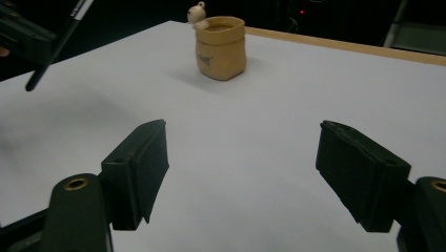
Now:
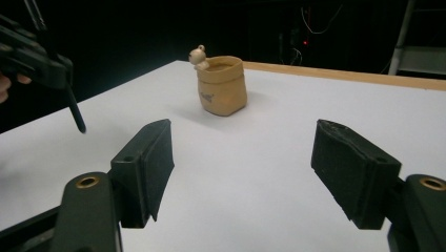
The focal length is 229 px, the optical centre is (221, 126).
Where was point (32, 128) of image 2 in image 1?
[13, 85]
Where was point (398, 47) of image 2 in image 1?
[395, 22]
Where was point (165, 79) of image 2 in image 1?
[158, 39]
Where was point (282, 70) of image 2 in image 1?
[281, 37]
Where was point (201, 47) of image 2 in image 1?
[201, 4]
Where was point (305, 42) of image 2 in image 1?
[302, 11]
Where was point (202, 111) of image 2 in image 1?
[199, 75]
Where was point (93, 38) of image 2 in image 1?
out of view
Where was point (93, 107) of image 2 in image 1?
[80, 66]
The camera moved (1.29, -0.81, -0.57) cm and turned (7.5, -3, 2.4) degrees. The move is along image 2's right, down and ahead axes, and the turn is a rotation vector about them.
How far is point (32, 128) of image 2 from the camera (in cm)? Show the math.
In image 1: (13, 85)
Lens distortion: small
Without the rotation = (13, 85) rotated by (-7.5, 3, -2.4) degrees = (35, 124)
Shift in y = 124 - 128 = -4 px, too small to triangulate
Depth ≈ 44.6 cm
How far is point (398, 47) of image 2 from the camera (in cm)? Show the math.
In image 1: (395, 22)
Lens distortion: small
Without the rotation = (395, 22) rotated by (-7.5, 3, -2.4) degrees = (401, 46)
Shift in x = 401 - 398 = 3 px, too small to triangulate
Depth ≈ 130.1 cm
